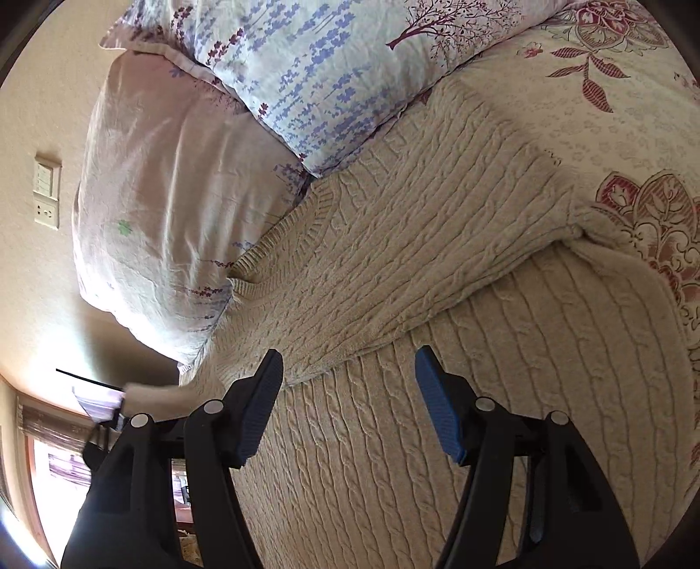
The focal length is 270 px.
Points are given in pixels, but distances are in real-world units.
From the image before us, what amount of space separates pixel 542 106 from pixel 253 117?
0.906ft

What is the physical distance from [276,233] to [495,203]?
0.848 feet

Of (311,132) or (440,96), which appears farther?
(311,132)

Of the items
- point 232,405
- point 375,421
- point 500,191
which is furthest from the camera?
point 375,421

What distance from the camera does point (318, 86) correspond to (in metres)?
0.18

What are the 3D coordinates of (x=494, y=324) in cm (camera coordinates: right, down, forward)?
(7.0, 2.0, 11.6)

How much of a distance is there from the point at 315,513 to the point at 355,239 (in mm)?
227

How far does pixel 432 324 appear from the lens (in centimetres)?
14.4

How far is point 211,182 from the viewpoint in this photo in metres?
0.26

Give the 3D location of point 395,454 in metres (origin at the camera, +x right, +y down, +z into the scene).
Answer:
(0.027, 0.098, 0.132)

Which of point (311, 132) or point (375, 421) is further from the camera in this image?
point (311, 132)

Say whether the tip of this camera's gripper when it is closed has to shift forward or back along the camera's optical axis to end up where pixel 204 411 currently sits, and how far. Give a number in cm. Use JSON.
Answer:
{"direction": "back", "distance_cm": 6.0}

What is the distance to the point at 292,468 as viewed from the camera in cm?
18.8

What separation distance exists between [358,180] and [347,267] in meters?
0.09

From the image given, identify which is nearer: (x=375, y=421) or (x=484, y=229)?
(x=484, y=229)

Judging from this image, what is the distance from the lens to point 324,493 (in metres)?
0.16

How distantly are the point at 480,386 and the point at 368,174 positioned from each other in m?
0.19

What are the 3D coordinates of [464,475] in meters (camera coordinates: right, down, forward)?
(0.057, 0.094, 0.099)

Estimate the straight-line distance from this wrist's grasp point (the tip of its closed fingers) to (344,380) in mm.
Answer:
58

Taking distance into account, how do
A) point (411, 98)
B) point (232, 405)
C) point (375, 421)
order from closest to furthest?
point (232, 405) → point (375, 421) → point (411, 98)

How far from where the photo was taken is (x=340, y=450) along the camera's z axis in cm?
16.3

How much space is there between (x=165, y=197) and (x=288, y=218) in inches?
6.07

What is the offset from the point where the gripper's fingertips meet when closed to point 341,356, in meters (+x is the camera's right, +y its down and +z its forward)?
(-0.007, 0.015, 0.058)

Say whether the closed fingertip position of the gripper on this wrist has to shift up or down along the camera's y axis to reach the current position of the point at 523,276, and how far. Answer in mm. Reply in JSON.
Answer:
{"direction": "up", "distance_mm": 40}

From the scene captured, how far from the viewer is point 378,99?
192 mm

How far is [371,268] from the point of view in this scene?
18.8 cm

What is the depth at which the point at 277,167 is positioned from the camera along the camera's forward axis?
0.27 m
